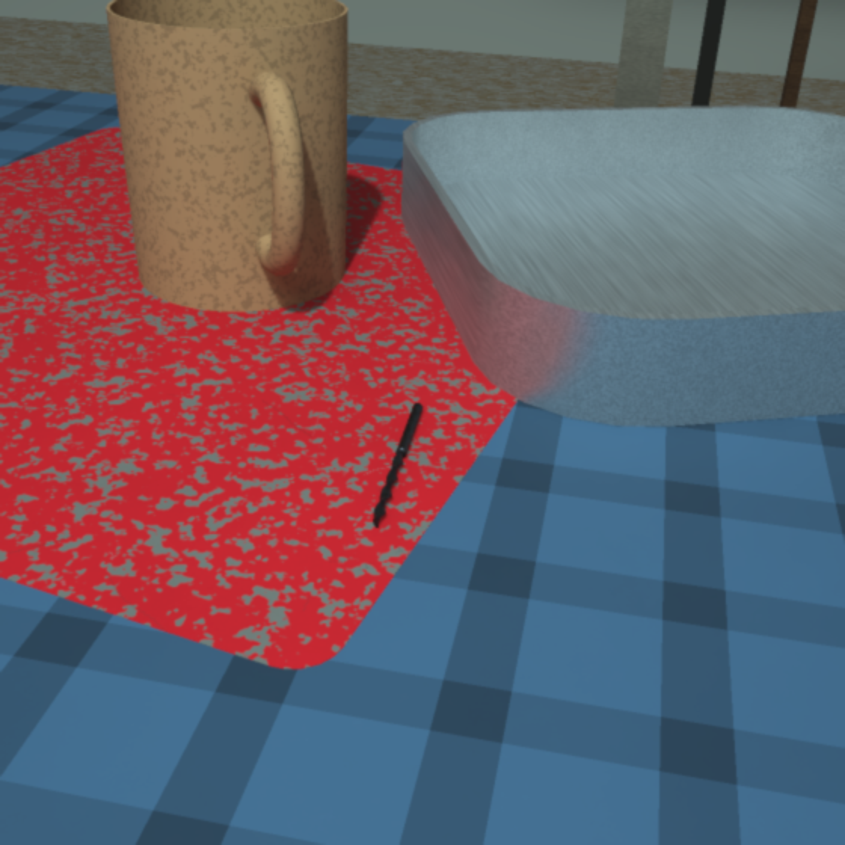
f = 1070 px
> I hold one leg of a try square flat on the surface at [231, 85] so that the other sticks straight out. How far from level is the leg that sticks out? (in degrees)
0°.
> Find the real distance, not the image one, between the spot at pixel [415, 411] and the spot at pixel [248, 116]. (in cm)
10.9 centimeters.
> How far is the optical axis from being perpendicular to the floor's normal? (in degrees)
30°.
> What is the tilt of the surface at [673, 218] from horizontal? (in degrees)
0°.
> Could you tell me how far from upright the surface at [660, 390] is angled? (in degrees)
0°.
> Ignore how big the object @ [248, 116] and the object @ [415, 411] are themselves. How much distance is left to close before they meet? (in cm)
6.4 centimeters.
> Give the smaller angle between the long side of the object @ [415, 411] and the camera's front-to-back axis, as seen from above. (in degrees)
9°.
